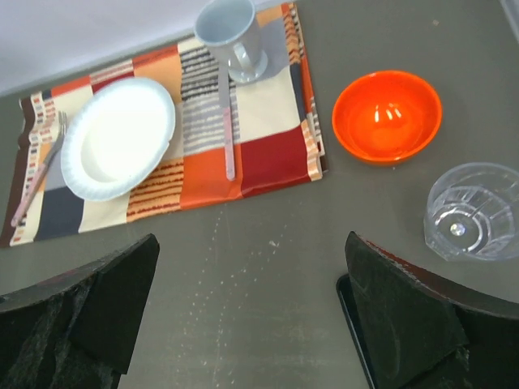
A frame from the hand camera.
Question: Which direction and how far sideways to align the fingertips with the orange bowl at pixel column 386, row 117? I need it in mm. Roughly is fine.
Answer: 154 millimeters to the right.

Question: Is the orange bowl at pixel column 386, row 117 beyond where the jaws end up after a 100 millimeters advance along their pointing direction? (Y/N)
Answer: Y.

